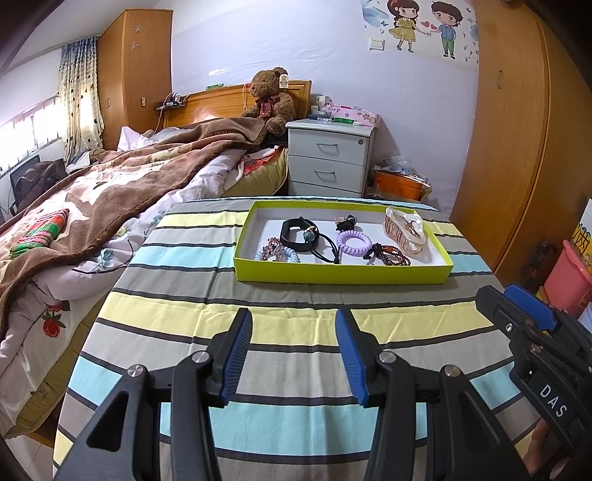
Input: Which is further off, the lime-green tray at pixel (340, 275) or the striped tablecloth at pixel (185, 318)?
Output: the lime-green tray
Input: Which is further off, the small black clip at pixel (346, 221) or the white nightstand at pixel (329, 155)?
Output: the white nightstand
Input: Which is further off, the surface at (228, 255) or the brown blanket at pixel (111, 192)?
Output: the brown blanket at pixel (111, 192)
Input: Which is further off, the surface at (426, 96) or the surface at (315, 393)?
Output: the surface at (426, 96)
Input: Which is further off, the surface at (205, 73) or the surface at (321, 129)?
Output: the surface at (205, 73)
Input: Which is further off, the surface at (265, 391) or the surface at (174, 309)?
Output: the surface at (174, 309)
